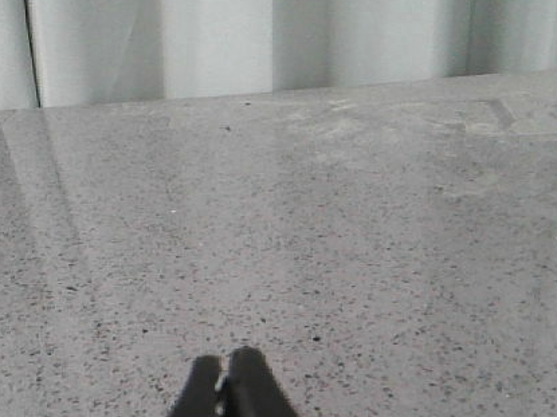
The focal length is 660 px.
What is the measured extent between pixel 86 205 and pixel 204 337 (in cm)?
17.2

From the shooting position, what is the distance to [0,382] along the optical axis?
25.5 centimetres

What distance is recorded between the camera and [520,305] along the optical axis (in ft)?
0.979

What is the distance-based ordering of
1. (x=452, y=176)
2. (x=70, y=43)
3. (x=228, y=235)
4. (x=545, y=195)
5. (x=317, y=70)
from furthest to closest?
(x=317, y=70) > (x=70, y=43) > (x=452, y=176) > (x=545, y=195) > (x=228, y=235)

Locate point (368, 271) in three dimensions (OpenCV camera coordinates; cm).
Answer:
(4.4, 3.1, 32.8)

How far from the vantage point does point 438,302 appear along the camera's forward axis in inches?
11.85

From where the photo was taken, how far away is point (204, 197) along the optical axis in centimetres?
42.0

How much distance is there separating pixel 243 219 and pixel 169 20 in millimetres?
316

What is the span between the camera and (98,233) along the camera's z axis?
0.377 meters

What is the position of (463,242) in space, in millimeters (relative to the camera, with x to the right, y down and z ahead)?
(95, 18, 353)

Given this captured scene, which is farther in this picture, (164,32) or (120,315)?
(164,32)

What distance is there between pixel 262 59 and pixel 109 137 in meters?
0.183

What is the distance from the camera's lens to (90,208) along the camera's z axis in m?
0.410

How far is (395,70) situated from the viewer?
67.0 centimetres

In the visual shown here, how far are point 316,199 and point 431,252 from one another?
0.299 feet

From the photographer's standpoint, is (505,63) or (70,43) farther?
(505,63)

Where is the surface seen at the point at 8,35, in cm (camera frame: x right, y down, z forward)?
(-25.2, -16.2, 60.5)

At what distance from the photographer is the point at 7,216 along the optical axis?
40.3cm

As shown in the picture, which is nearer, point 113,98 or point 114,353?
point 114,353

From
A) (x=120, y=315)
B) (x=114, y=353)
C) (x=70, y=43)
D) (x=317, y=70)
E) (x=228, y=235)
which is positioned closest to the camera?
(x=114, y=353)

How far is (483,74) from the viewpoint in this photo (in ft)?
2.263

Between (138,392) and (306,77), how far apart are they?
1.550ft
